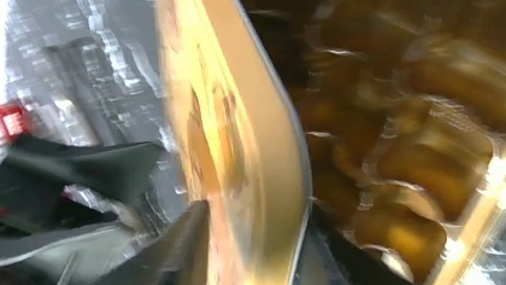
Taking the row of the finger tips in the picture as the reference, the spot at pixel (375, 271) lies below it.
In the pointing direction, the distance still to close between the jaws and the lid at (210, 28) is 3 cm.
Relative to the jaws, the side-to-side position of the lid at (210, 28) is 1 cm left.
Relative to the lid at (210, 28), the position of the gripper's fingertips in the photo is lower.
